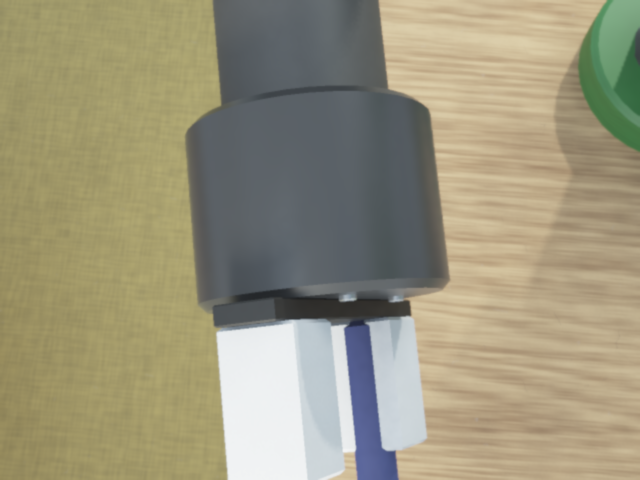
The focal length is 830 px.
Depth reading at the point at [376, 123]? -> 22.5 cm.
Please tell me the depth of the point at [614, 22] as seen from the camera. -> 55.3 cm.
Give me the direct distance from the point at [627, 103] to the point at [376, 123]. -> 36.6 cm.
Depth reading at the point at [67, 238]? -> 133.9 cm.
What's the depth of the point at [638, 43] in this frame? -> 54.1 cm.
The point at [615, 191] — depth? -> 55.5 cm.
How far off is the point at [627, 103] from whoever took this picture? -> 53.6 cm.
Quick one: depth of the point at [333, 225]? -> 21.6 cm.
